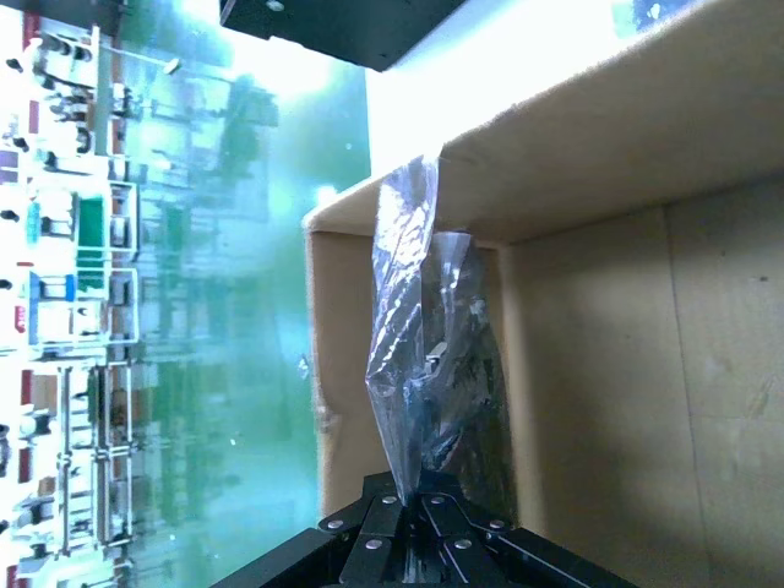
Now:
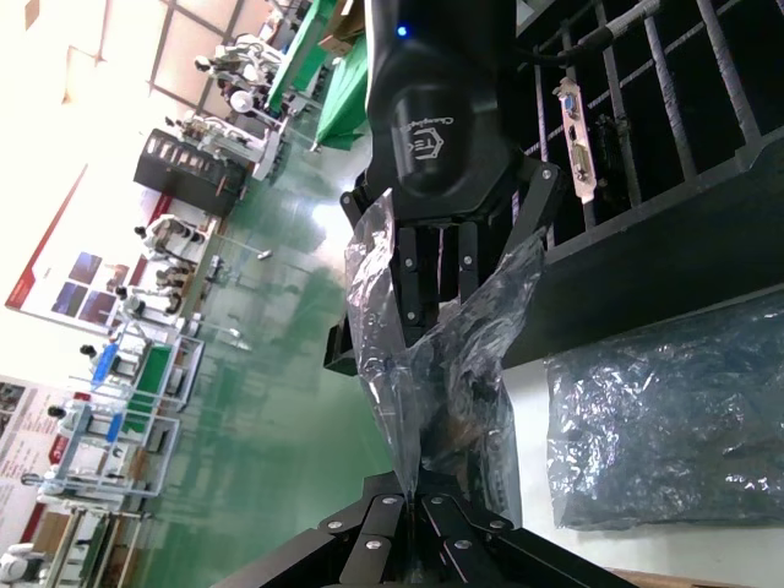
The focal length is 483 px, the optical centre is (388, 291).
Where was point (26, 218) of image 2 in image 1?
out of view
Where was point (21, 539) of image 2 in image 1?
[21, 402]
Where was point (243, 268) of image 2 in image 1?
[154, 94]
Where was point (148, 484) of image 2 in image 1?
[126, 334]
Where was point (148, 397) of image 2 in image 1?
[95, 252]
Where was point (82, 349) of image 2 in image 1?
[3, 215]
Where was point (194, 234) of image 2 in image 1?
[76, 50]
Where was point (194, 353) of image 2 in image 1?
[129, 198]
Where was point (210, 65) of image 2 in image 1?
out of view
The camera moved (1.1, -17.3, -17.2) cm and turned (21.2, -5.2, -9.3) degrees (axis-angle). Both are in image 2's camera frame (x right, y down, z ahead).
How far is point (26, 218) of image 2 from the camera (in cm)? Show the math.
Match in image 1: out of view, so can't triangulate
Depth by eye ≈ 684.2 cm
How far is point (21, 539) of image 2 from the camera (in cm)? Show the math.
Match in image 1: (21, 402)
Lens distortion: small
Without the rotation = (21, 402) rotated by (-21.2, 5.2, 9.3) degrees = (13, 534)
Shift in x = 13 - 21 = -8 px, too small to triangulate
Depth by eye ≈ 579.2 cm
